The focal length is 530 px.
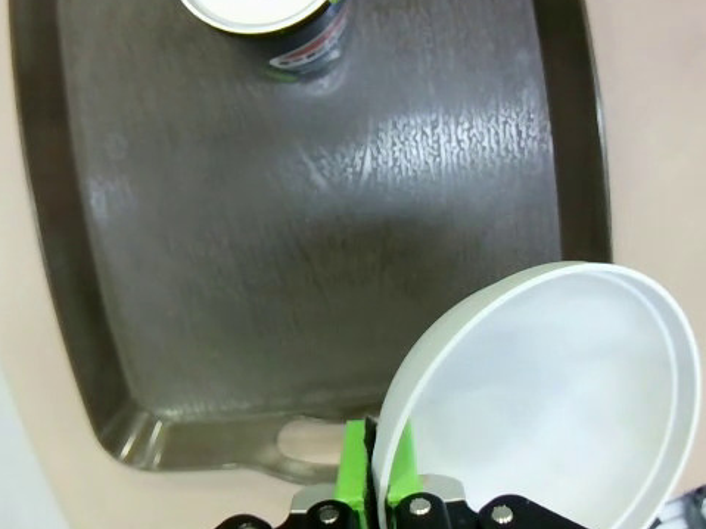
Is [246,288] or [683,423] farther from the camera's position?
[246,288]

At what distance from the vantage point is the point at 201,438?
28.9 cm

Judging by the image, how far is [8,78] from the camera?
0.25 metres

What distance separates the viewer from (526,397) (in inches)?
6.04

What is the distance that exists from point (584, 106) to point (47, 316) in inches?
12.48

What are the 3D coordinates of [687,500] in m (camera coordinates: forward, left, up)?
(0.490, -0.385, -0.275)

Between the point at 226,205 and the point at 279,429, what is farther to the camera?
the point at 279,429

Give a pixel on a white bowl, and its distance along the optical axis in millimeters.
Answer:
(550, 394), 153 millimeters

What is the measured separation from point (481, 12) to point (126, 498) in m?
0.36

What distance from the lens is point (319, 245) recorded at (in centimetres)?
27.2

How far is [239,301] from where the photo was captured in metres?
0.28

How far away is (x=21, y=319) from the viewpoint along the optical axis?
281mm

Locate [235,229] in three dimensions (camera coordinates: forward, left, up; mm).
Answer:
(270, 61, 18)

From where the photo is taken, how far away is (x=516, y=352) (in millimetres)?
148

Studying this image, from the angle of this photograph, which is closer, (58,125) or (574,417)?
(574,417)

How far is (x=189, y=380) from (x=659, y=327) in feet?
0.80

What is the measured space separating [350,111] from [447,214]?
0.07 meters

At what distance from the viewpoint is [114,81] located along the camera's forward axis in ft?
0.82
